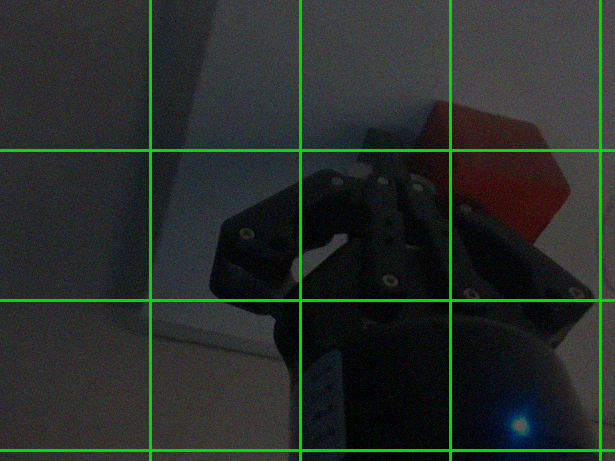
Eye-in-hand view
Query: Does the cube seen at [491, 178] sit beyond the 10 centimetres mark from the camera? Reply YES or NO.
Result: YES
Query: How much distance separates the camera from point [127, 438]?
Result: 47.4 centimetres
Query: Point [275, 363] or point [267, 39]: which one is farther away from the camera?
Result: Point [275, 363]
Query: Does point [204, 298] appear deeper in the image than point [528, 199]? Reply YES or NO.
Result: YES
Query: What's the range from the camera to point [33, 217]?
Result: 32.0 centimetres
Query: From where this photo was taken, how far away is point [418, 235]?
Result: 17.0 centimetres
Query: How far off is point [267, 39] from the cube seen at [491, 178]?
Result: 11.2 centimetres
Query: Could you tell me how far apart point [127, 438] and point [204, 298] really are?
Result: 18.3 centimetres
